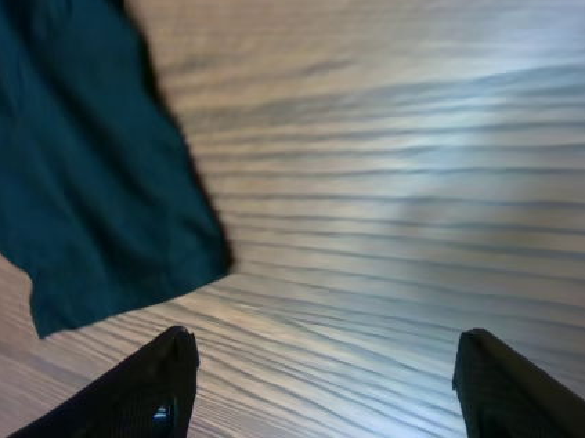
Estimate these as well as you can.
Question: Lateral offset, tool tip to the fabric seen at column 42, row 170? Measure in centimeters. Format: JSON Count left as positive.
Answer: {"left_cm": 16.6}

